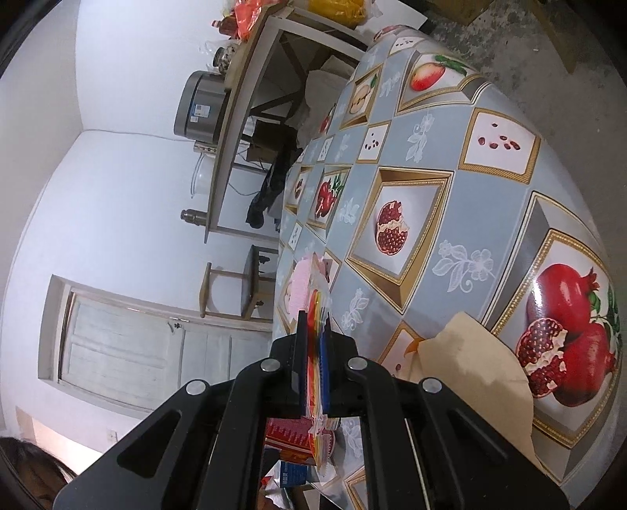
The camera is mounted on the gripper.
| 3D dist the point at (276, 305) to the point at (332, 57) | 1.140 metres |
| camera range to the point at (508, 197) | 0.117 metres |
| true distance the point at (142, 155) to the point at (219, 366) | 2.109 metres |
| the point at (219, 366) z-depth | 1.680 metres |
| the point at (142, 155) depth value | 1.802 metres |
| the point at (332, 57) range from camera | 0.860 metres |
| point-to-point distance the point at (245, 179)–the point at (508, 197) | 1.714 metres |
